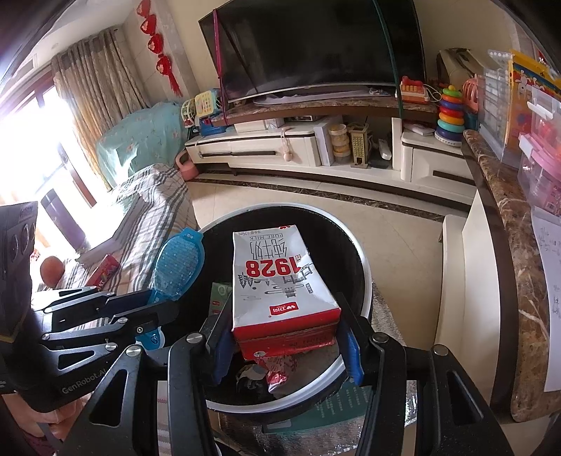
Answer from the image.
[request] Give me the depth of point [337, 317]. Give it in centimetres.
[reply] 9.1cm
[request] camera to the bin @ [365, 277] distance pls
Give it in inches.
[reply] 5.6in
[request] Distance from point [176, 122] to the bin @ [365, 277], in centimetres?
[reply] 187.6cm
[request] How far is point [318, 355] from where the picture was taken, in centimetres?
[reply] 15.5cm
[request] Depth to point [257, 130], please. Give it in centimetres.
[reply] 112.8cm
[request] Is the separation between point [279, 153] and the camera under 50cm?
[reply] no
